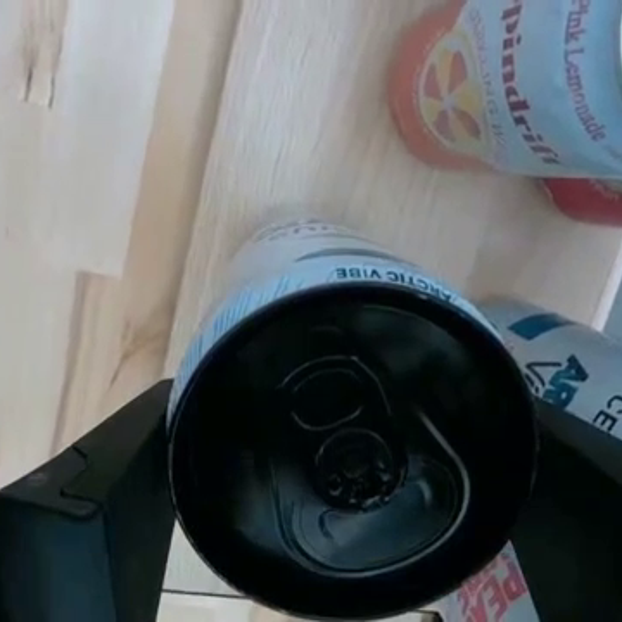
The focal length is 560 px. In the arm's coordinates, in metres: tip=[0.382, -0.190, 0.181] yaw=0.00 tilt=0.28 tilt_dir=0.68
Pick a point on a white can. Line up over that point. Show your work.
White can: pixel (323, 329)
Where the gripper would land: (341, 411)
Gap right in the picture: about -0.009 m
Gap up in the picture: about 0.020 m
Picture right, in the arm's axes = (cos(yaw), sin(yaw)) = (cos(0.00), sin(0.00)) = (1.000, 0.000)
Picture up, in the arm's axes = (-sin(yaw), cos(yaw)) = (0.000, 1.000)
Move = gap right * picture right + gap up * picture up = -0.009 * (1.000, 0.000) + 0.020 * (0.000, 1.000) = (-0.009, 0.020) m
New position = tip + move = (0.382, -0.190) + (-0.009, 0.020) = (0.373, -0.170) m
Length of the move = sqrt((-0.009)^2 + 0.020^2) = 0.022 m
Lined up already (within 0.02 m)? 0.022 >= 0.02, so no
